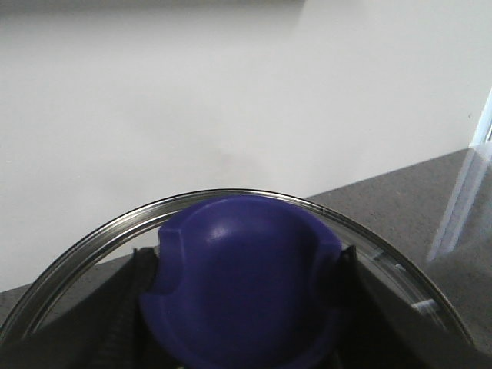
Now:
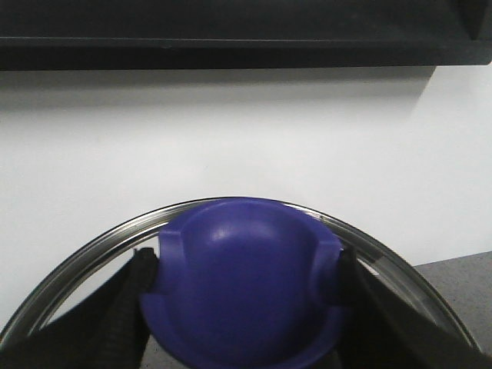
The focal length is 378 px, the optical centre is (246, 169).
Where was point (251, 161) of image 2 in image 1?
[116, 92]
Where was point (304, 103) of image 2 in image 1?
[171, 15]
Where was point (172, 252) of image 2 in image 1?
moved
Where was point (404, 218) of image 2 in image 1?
[303, 146]
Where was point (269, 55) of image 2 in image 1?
out of view
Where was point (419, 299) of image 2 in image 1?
on the gripper
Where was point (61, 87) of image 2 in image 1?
out of view
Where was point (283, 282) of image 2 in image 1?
moved
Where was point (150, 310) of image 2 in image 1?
on the gripper
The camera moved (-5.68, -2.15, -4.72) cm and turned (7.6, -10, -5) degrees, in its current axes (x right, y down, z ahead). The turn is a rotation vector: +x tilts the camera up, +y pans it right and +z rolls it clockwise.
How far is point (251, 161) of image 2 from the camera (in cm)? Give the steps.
Match in image 1: (116, 92)
Lens distortion: small
Corrected for the turn = (116, 92) rotated by (-7.6, 10, 5) degrees = (193, 138)
Parallax in x = 193 - 251 = -58 px
Pixels from centre = 193 - 246 = -53 px
Depth = (focal length · move right - pixels from centre · move ahead) / parallax = (378 · (-5.68) - (-53) · (-4.72)) / (-58) = (-2147.04 - 250.16) / (-58) = -2397.2 / (-58) = 41.3 cm
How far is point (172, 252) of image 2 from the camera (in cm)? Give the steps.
Match in image 1: it moved, so can't triangulate
Estimated depth ≈ 11.2 cm
